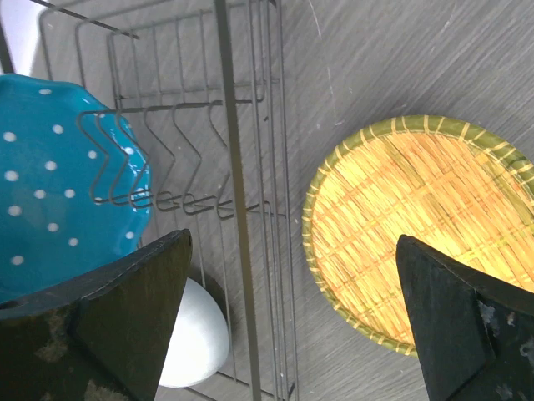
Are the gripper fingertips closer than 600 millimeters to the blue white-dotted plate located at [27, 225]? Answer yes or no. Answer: Yes.
